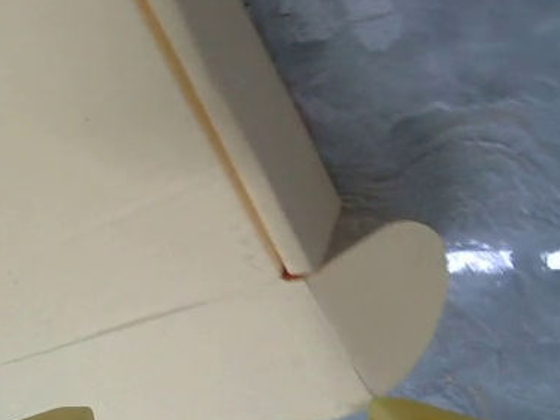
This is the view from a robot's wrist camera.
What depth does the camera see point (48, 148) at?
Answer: 13.2 cm.
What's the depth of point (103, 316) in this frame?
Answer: 14.8 cm.
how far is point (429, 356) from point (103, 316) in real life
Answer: 9.5 cm.
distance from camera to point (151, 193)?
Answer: 12.8 cm.
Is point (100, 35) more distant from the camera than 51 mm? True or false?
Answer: True.
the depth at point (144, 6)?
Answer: 11.3 cm.
